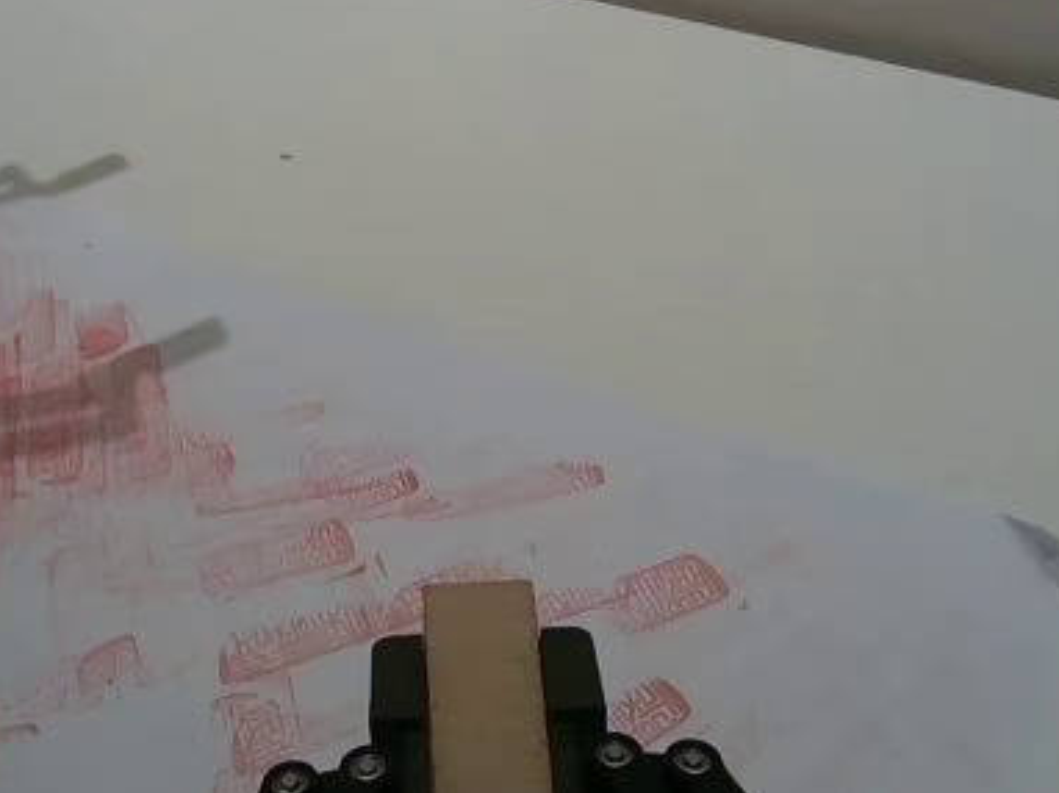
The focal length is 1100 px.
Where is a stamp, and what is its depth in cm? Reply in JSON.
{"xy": [486, 730], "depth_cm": 14.9}
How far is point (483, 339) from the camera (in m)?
0.262
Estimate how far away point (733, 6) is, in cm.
34.1
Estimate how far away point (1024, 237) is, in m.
0.266
